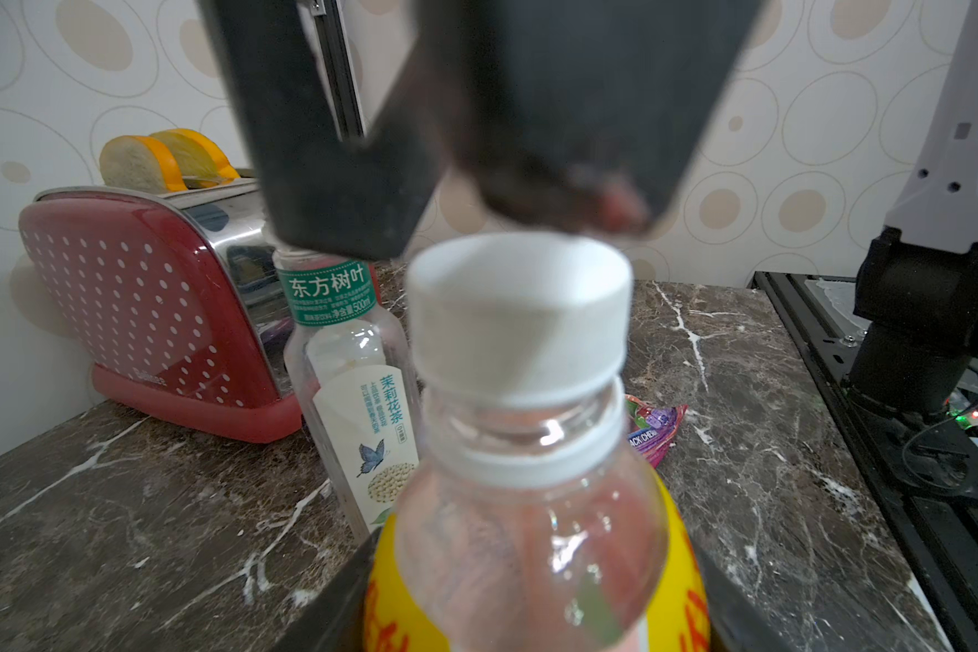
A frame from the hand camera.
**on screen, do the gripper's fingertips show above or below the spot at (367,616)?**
Above

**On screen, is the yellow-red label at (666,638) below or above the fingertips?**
Below

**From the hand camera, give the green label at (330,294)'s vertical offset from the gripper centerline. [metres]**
0.022 meters up

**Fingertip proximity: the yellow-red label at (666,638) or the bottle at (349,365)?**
The yellow-red label

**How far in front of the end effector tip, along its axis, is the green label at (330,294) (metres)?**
0.105 meters

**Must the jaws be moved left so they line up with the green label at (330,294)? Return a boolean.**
True

